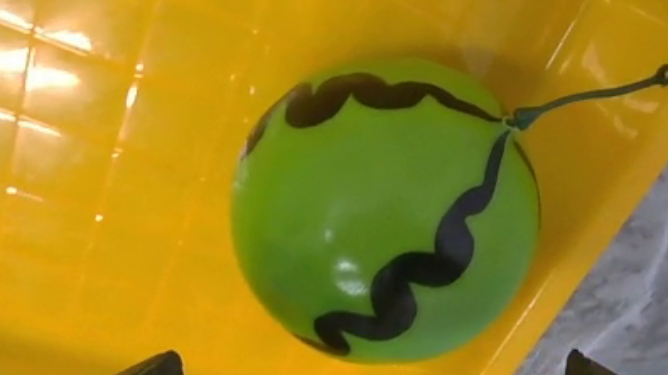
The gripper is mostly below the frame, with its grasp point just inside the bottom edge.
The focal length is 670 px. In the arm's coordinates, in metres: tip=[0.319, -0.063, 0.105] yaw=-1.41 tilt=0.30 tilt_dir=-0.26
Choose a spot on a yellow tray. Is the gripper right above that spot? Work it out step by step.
Yellow tray: at (66, 54)
Spot straight below the gripper: (365, 339)
Offset right in the picture ≈ -0.078 m
Offset up in the picture ≈ 0.048 m
Picture right, in the arm's axes = (cos(yaw), sin(yaw)) = (cos(-1.41), sin(-1.41)) = (0.160, -0.987)
Picture up, in the arm's axes = (-sin(yaw), cos(yaw)) = (0.987, 0.160)
Move = offset right · picture right + offset up · picture up = -0.078 · (0.160, -0.987) + 0.048 · (0.987, 0.160) = (0.035, 0.085) m
New position = tip + move = (0.319, -0.063) + (0.035, 0.085) = (0.354, 0.022) m
Distance to move = √(0.035² + 0.085²) = 0.092 m
Lined up (within 0.02 m)? 0.092 ≥ 0.02, so no
